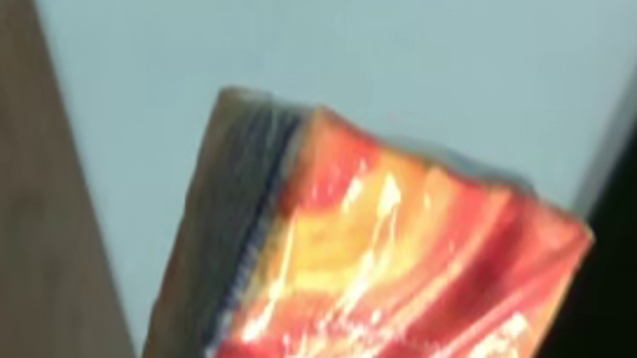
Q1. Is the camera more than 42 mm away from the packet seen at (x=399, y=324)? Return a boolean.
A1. true

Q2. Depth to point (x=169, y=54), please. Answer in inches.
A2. I'd estimate 18.9 in.

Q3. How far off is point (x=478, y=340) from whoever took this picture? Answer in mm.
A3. Somewhere near 103 mm.

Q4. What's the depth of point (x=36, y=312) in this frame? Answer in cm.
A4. Point (x=36, y=312) sits about 52.8 cm away.

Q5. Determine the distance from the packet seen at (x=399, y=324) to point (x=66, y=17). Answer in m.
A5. Around 0.424 m, point to point.

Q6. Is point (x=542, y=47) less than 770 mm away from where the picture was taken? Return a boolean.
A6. true

